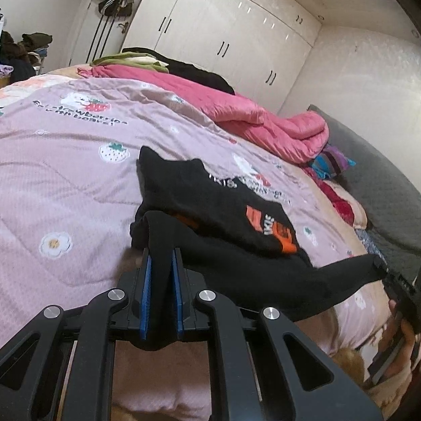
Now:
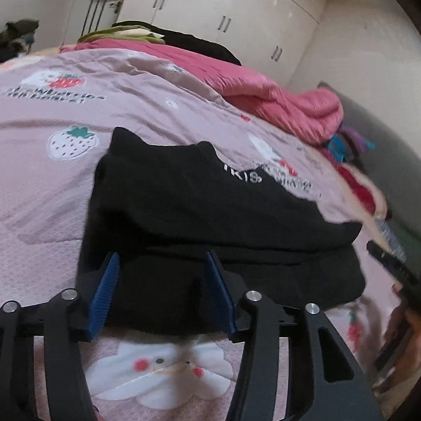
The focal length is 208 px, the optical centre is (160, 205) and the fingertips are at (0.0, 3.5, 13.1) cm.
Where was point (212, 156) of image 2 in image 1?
[201, 168]
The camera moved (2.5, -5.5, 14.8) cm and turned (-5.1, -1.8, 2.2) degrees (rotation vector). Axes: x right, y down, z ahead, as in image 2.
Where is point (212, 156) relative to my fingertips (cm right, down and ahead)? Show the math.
Same point in image 1: (201, 168)
Lens distortion: too large to triangulate
Depth: about 30.2 cm
Right of the camera: about 7.9 cm
Down from the camera: about -7.5 cm
From the fingertips = (right, down, depth) - fingertips = (7.9, -7.5, 30.2) - (0.0, 3.5, 13.1) = (7.9, -11.0, 17.1) cm
If I closed now, would that point be between the fingertips? no
